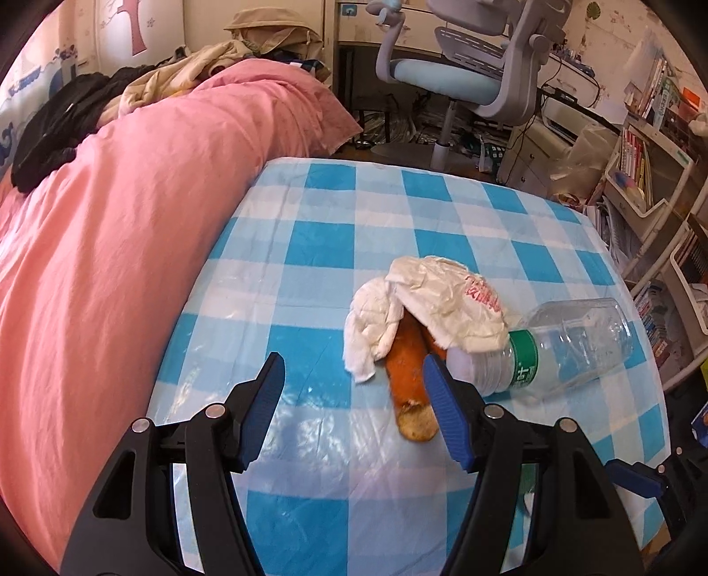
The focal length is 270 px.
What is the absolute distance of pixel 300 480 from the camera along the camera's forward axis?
0.397 feet

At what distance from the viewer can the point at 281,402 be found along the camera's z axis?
148 mm

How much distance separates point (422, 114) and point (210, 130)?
1.313 m

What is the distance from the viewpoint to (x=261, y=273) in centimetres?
20.5

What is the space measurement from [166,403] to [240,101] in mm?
438

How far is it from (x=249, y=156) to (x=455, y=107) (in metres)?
0.667

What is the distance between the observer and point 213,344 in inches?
6.50

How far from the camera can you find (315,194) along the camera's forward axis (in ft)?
0.893

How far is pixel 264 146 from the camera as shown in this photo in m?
0.324

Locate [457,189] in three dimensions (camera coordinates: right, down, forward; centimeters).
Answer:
(13.0, -12.2, 30.5)

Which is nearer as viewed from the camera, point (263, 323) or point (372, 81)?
point (263, 323)

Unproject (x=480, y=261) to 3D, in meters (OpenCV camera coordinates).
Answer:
(0.119, -0.025, 0.233)

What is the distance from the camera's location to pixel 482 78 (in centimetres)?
42.1

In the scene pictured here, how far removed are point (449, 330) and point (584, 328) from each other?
0.353 ft

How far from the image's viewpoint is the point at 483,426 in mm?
69

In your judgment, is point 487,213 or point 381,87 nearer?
point 487,213
